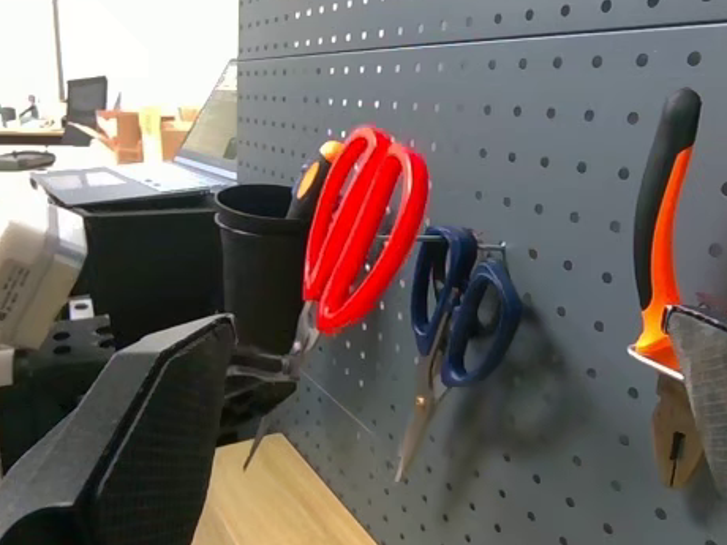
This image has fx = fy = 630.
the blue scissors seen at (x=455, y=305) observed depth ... 33.3 centimetres.
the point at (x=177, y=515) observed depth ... 7.9 centimetres.
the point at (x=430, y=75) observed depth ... 38.1 centimetres.
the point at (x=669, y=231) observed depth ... 20.8 centimetres.
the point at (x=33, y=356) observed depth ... 23.1 centimetres.
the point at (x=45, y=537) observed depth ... 6.0 centimetres.
